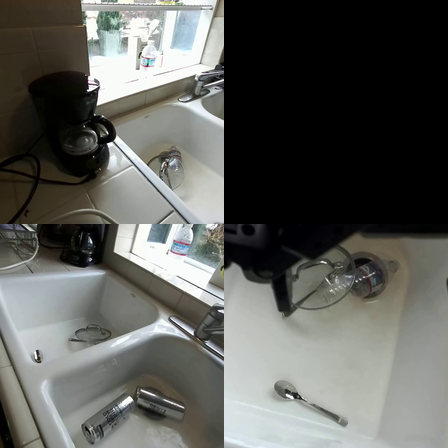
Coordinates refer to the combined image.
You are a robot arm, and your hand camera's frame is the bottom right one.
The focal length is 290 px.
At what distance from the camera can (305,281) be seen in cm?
34.7

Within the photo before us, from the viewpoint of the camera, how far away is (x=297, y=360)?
1.099 ft

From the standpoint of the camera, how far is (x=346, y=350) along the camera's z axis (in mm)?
347

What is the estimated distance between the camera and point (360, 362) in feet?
1.139

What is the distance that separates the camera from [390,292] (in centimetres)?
36.8

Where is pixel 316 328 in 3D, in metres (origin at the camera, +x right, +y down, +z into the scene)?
(-0.023, -0.009, 0.345)

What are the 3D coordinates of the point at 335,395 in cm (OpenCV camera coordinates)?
(-0.1, 6.9, 33.5)

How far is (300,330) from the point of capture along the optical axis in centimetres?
34.1

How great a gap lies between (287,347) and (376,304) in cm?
12.2

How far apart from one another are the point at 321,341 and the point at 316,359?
0.023m

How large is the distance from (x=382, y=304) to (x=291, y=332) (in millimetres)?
118

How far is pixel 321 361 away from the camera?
340 mm

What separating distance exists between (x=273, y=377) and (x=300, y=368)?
0.106ft

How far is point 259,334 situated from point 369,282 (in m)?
0.144

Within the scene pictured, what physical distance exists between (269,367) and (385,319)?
152mm

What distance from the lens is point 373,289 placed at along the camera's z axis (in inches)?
13.91

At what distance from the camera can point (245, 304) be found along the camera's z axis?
334mm

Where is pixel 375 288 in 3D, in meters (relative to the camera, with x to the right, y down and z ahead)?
(0.047, -0.057, 0.354)
